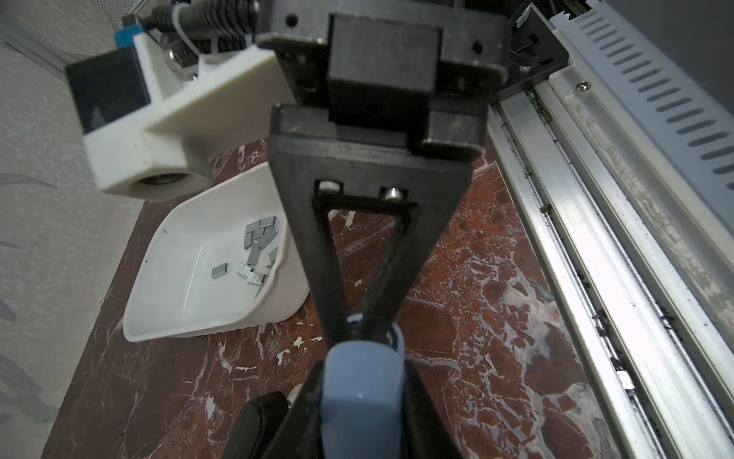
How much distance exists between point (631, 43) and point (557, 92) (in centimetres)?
6.2

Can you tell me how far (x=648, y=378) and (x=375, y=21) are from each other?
212 millimetres

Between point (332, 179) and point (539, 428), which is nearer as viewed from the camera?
point (332, 179)

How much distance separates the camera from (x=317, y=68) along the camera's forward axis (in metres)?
0.071

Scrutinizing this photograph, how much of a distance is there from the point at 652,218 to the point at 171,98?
26.5cm

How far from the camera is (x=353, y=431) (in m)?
0.070

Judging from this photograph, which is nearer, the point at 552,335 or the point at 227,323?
the point at 552,335

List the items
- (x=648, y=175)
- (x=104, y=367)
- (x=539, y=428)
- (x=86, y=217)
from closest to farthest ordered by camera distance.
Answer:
(x=539, y=428) < (x=648, y=175) < (x=104, y=367) < (x=86, y=217)

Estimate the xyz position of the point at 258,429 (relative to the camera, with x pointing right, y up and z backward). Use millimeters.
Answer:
(-72, -126, -172)

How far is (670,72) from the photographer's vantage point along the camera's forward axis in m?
0.194

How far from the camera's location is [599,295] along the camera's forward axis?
0.164 meters

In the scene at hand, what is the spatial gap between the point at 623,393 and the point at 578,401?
22 millimetres

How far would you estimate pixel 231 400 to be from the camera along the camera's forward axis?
0.868 feet

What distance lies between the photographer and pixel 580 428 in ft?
0.477

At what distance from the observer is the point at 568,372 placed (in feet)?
0.513

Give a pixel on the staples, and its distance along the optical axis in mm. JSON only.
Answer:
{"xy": [254, 254], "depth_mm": 327}

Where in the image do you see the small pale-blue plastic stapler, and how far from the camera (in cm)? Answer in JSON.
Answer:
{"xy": [362, 394], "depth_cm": 7.1}

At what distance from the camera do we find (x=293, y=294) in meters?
0.242

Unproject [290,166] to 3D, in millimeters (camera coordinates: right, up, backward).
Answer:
(-24, 18, -81)
